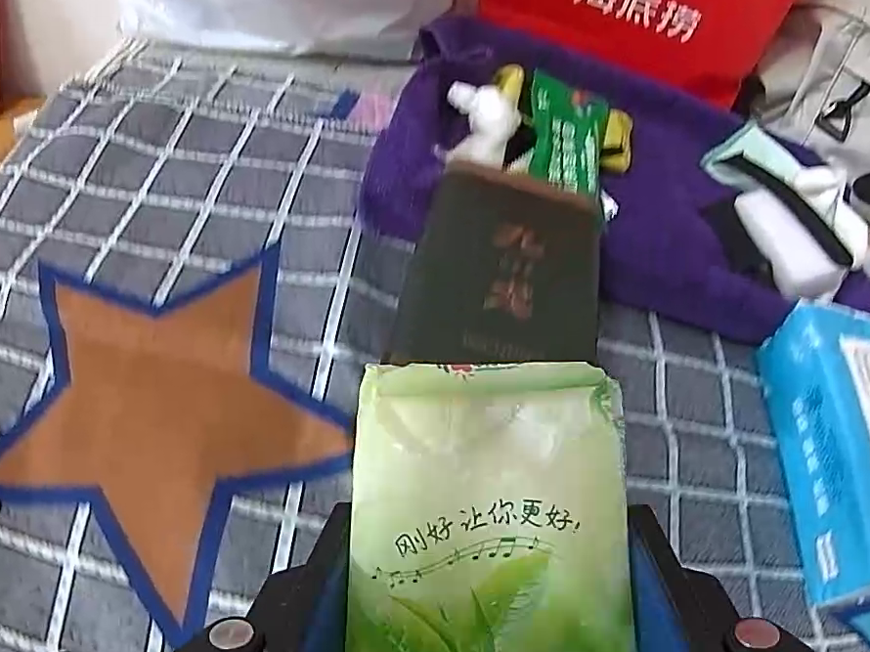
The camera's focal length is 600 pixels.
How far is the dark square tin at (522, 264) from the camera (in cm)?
25.6
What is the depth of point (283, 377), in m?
0.25
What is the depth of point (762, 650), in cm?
7.2
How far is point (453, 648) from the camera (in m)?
0.09
